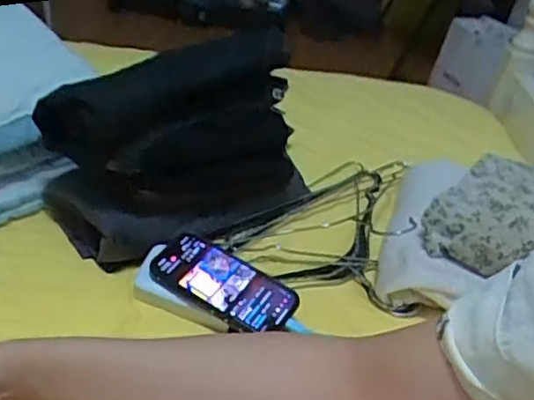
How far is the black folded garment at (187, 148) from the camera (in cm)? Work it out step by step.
Edges: (43, 198), (283, 115)
Actual size ≈ 29.5 cm
Size in pixels = √((283 − 43)² + (198 − 115)²) = 254 px
Focal length ≈ 610 px
Depth = focal length × actual size ÷ size in pixels = 610 × 29.5 ÷ 254 = 70.8 cm
